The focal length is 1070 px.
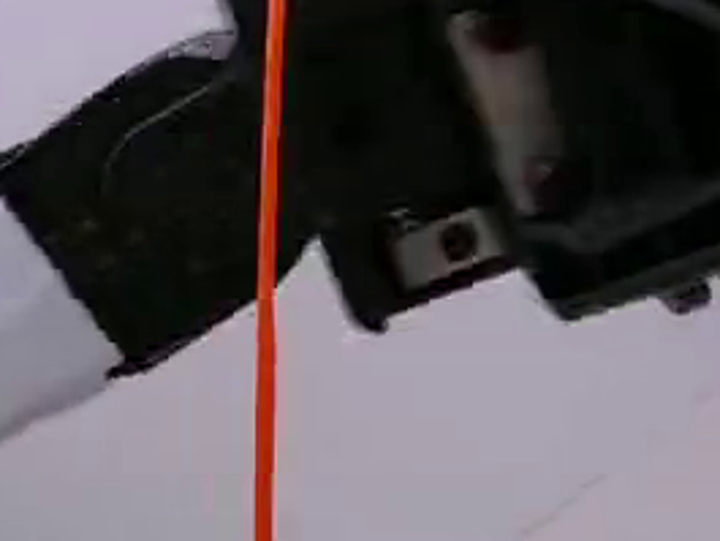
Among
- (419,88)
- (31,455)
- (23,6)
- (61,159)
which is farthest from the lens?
(31,455)

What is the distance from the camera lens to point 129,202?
0.748 ft

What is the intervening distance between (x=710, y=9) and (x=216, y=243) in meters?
0.15

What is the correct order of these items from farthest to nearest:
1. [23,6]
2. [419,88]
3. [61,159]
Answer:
[23,6]
[61,159]
[419,88]

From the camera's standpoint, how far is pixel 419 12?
5.67 inches

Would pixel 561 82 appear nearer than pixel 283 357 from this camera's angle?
Yes

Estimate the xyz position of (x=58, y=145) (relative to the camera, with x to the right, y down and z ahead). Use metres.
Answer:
(-0.066, -0.027, 0.226)

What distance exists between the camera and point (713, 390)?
0.93 metres

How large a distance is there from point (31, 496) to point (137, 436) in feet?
0.32

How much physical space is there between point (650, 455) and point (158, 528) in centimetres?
40.6

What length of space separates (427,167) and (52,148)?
0.329 ft

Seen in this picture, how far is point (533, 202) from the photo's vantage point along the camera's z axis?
14.2 cm

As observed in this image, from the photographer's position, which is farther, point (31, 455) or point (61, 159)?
point (31, 455)

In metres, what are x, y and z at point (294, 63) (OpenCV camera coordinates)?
(-0.009, -0.029, 0.147)

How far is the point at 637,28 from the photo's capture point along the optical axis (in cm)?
12.4

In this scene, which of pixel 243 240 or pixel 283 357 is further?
pixel 283 357

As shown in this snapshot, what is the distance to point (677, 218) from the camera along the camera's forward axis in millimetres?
117

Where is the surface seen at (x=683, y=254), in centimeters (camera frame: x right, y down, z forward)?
(3.5, -0.2, 11.9)

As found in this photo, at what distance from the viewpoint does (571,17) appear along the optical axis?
0.422ft

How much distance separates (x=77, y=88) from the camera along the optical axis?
0.79m

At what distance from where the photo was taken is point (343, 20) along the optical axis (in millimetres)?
142

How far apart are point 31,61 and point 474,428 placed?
459 millimetres
